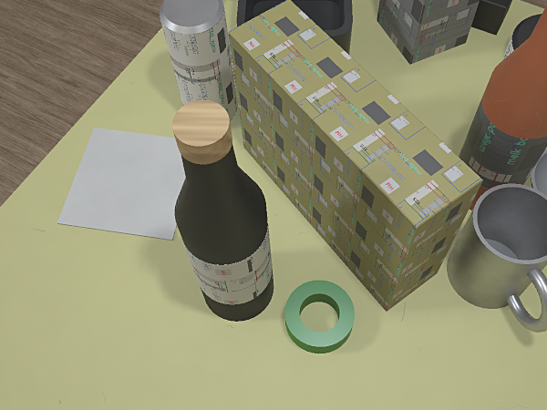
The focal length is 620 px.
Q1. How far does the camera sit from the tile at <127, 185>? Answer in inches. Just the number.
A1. 22.7

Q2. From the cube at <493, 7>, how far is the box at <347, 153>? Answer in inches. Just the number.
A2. 12.9

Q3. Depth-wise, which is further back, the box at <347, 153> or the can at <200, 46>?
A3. can

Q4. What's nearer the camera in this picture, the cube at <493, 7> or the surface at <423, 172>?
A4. surface at <423, 172>

